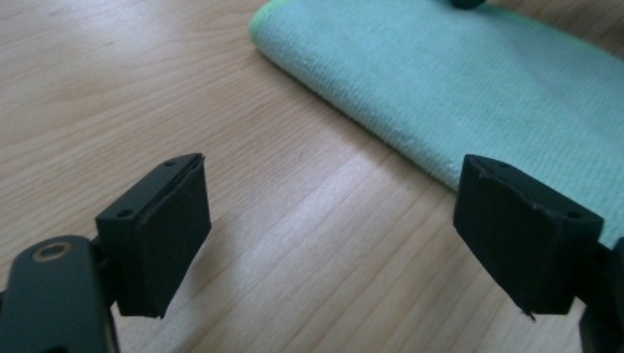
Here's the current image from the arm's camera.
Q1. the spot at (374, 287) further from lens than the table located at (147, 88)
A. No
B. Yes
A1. A

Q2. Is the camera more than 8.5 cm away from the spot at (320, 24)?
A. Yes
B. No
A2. A

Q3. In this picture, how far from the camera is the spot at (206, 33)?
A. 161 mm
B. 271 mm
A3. A

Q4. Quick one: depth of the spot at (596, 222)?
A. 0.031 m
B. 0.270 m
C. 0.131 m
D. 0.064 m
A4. D

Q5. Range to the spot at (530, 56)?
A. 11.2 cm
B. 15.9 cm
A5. B

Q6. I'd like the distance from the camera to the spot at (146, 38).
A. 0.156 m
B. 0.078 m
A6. A

